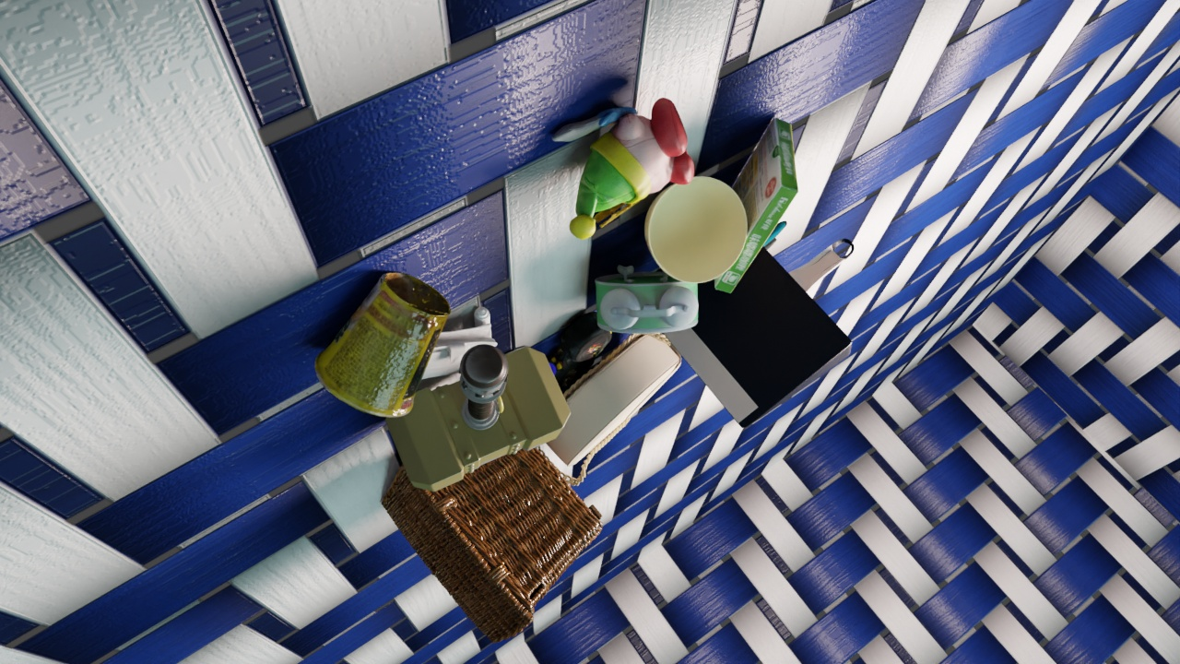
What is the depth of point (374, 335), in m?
0.722
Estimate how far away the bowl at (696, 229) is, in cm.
97.0
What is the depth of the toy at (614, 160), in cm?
79.1
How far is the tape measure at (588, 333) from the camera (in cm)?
109.9
